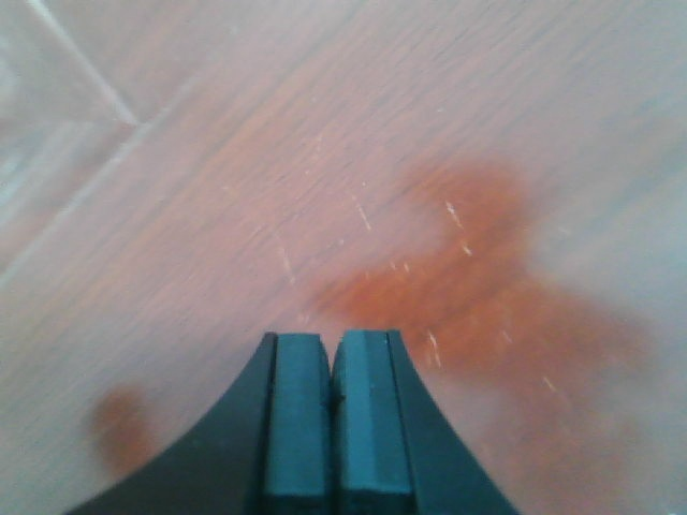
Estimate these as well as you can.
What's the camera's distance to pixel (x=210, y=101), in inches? 7.9 inches
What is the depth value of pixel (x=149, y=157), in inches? 8.1 inches
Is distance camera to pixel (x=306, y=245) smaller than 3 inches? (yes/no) no
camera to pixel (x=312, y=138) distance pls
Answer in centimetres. 19.2 centimetres
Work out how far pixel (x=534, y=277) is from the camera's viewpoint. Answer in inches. 7.0 inches
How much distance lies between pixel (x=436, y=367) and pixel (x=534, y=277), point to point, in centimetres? 4.5 centimetres
